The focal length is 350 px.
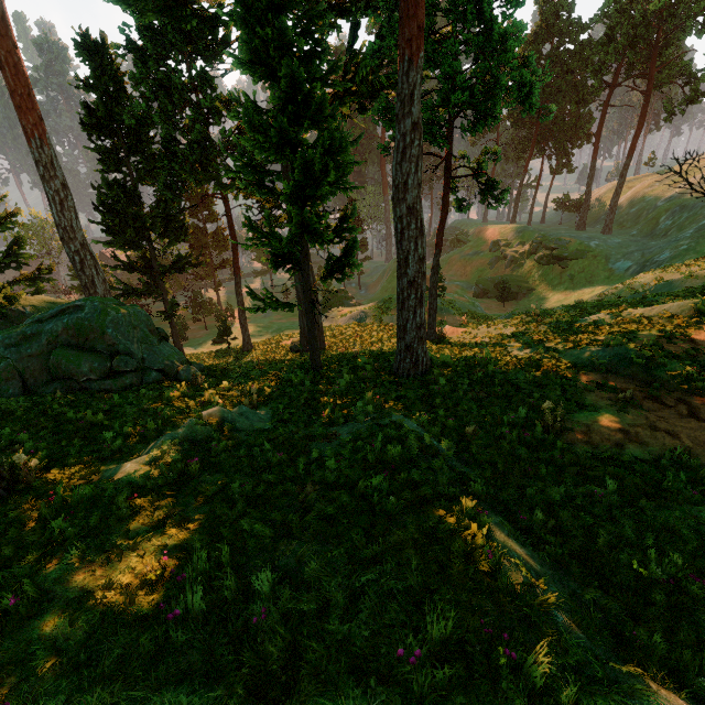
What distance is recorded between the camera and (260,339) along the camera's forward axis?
1550 inches

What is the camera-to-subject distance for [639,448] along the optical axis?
23.3 feet

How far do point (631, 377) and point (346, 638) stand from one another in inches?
422

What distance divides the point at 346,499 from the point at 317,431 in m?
3.37

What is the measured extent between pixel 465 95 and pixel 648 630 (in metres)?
18.4

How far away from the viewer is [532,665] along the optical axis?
2.52 m

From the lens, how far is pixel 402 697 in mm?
2514

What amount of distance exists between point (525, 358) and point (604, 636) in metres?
9.98

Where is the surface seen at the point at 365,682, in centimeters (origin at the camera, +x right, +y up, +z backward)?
(9, -245, -261)

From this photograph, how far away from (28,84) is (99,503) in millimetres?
27634

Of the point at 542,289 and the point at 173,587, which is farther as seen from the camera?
the point at 542,289

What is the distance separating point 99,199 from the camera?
2667cm

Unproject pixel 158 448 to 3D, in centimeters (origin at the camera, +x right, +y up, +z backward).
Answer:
(-377, -187, -684)

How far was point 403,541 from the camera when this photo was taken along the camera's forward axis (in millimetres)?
3865

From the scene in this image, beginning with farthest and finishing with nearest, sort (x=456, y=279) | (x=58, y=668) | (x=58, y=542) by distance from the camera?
(x=456, y=279) > (x=58, y=542) > (x=58, y=668)

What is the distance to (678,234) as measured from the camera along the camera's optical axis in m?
38.6

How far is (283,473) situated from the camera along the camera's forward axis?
18.9 feet

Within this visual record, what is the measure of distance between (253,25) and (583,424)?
13.4 meters

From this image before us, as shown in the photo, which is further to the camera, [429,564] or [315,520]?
[315,520]

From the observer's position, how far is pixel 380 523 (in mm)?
4215

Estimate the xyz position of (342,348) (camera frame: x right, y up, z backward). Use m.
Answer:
(-0.81, 0.30, -27.20)

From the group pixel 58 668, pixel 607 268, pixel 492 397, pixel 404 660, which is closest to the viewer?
pixel 404 660

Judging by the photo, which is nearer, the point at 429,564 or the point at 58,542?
the point at 429,564
